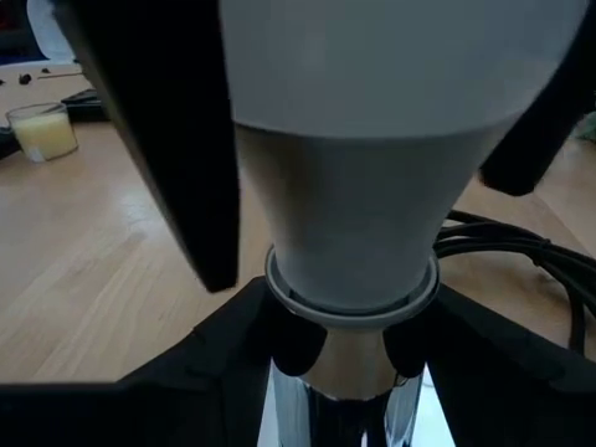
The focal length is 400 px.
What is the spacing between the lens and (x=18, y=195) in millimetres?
317

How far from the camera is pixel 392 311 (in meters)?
0.080

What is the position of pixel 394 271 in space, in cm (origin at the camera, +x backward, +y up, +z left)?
(-7.4, -0.9, -1.8)

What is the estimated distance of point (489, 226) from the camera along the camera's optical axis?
0.208 meters

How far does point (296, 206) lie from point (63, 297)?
0.195 m

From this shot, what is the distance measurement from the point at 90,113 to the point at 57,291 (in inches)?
12.48

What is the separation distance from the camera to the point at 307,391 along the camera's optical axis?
9.2cm

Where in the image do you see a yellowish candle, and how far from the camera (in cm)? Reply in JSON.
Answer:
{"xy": [42, 130], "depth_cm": 36.3}

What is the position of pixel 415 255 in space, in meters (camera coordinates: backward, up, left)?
(-0.074, -0.006, -0.022)

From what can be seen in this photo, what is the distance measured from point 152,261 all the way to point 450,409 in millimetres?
193

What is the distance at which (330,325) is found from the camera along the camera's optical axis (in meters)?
0.079

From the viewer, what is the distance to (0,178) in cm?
35.0

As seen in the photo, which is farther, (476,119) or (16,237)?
(16,237)

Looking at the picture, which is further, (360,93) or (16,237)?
(16,237)

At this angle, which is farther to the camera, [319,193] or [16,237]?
[16,237]

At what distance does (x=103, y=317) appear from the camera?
20.0 cm

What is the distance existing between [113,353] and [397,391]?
14.0cm

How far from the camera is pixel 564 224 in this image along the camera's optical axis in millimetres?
249
